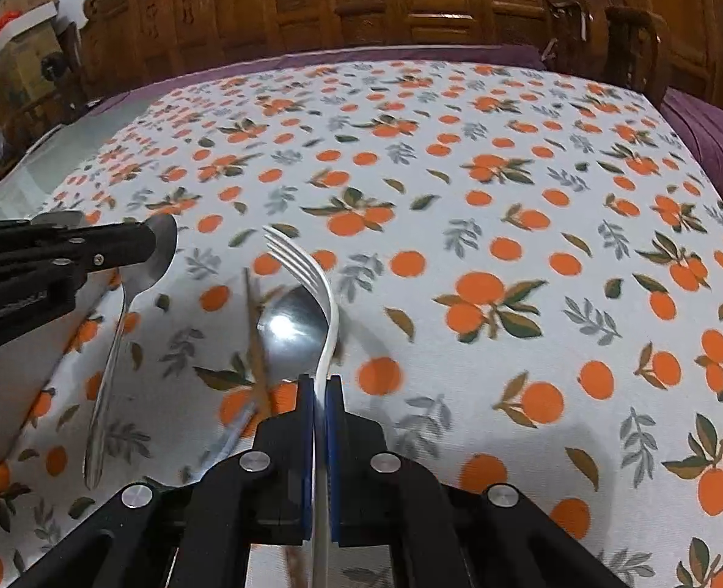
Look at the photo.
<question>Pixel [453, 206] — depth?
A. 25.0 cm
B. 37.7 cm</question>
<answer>A</answer>
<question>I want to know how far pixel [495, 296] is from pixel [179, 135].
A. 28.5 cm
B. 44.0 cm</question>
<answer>B</answer>
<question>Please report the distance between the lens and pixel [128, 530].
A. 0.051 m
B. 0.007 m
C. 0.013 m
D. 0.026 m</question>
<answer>A</answer>
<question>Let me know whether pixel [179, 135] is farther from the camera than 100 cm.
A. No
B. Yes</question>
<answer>A</answer>
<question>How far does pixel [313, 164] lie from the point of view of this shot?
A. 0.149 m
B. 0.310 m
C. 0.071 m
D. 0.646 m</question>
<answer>B</answer>
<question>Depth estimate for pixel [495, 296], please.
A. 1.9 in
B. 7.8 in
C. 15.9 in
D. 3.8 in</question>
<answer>B</answer>
